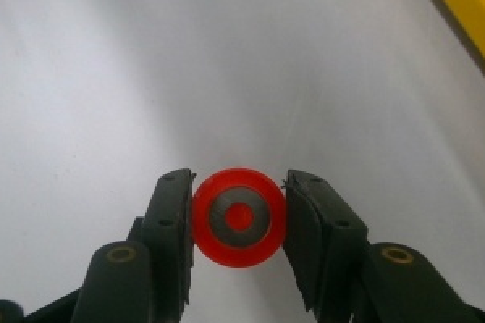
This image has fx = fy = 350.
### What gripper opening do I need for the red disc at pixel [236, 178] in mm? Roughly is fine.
23 mm.

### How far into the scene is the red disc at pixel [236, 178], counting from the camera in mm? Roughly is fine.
85 mm.

